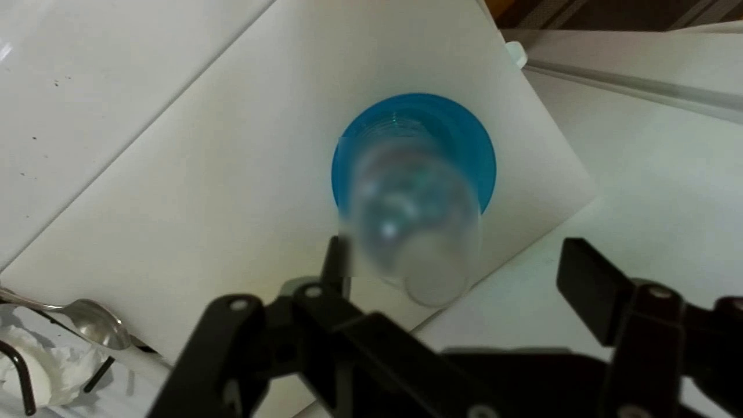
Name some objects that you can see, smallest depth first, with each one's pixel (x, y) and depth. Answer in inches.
- clear plastic bottle: [414, 216]; 7.2 in
- blue bowl: [458, 136]; 12.8 in
- metal spoon: [92, 320]; 14.3 in

